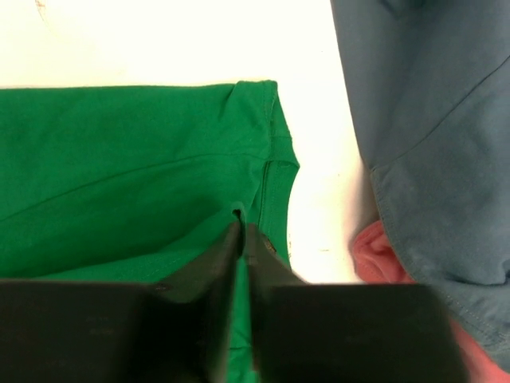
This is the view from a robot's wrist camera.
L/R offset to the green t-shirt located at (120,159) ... left: 3.2 inches
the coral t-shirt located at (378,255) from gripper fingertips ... 5.9 inches
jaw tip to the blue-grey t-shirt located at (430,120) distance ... 6.5 inches
